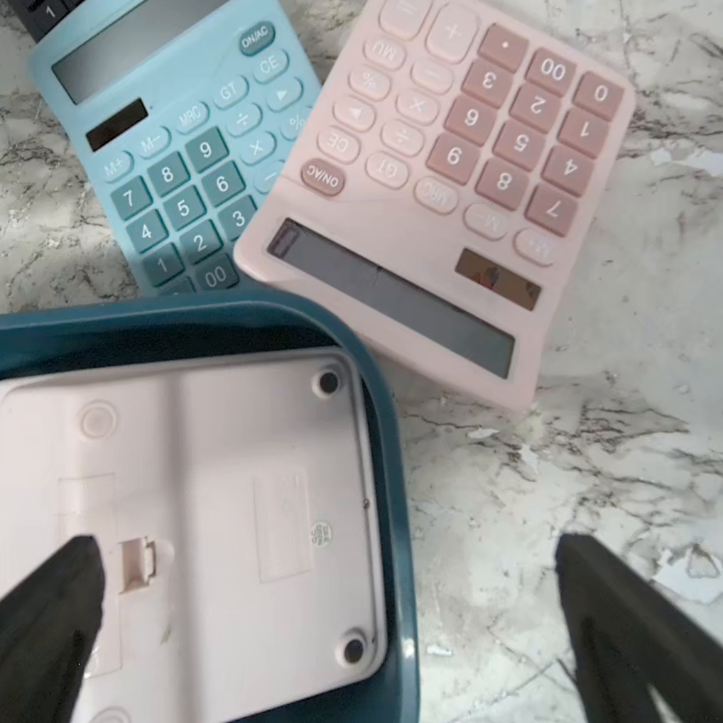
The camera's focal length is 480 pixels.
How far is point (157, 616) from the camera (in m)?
0.154
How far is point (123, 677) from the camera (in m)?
0.149
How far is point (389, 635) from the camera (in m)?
0.183
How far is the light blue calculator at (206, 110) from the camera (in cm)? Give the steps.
True size ≈ 11.2 cm
Edges: (87, 171), (307, 59)
Apparent size = √((307 − 87)² + (171 − 59)²) = 247 px
Depth = focal length × true size / apparent size = 480 × 11.2 / 247 = 21.8 cm
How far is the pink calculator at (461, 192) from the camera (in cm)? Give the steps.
True size ≈ 11.7 cm
Edges: (312, 112), (577, 254)
Apparent size = √((577 − 312)² + (254 − 112)²) = 301 px
Depth = focal length × true size / apparent size = 480 × 11.7 / 301 = 18.7 cm
